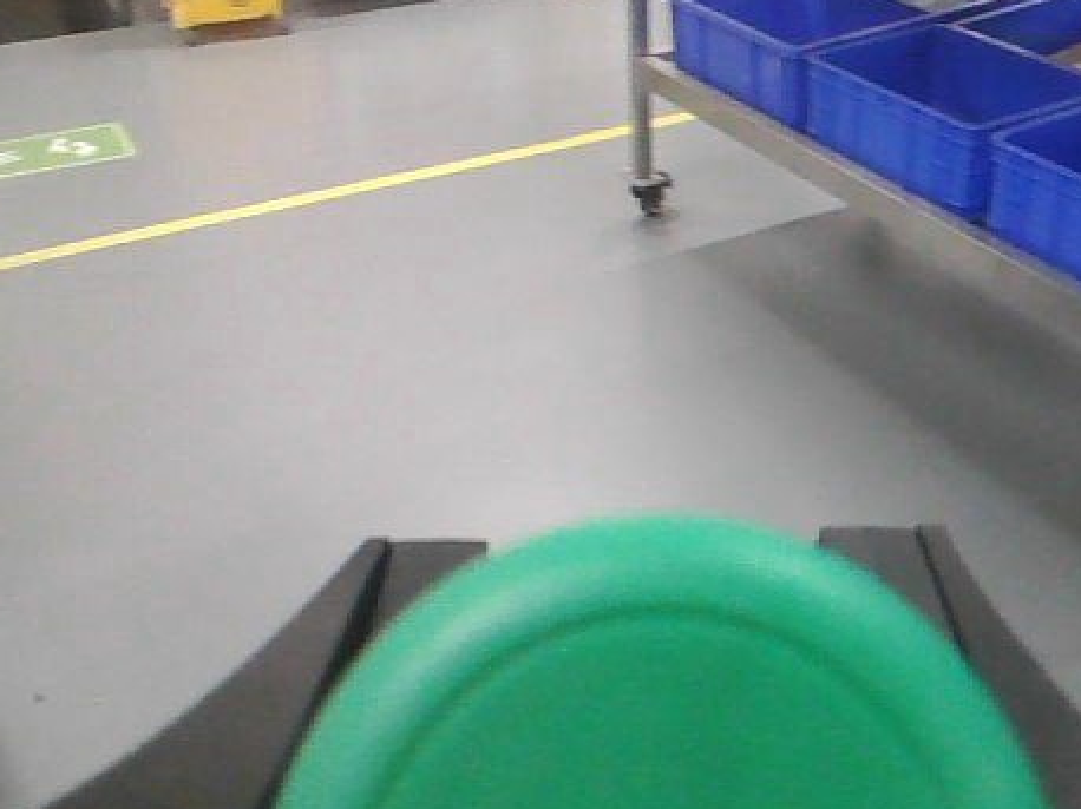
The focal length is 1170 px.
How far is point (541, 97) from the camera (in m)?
3.384
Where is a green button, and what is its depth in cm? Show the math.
Pixel: (662, 746)
Edges: (315, 724), (1006, 724)
Span in the image = 1006 - 315 = 691 px
Real span ~ 4.5 cm
Depth = focal length * real span / span in the image = 1170 * 4.5 / 691 = 7.6 cm
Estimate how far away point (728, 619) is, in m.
0.078
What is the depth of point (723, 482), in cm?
184.5
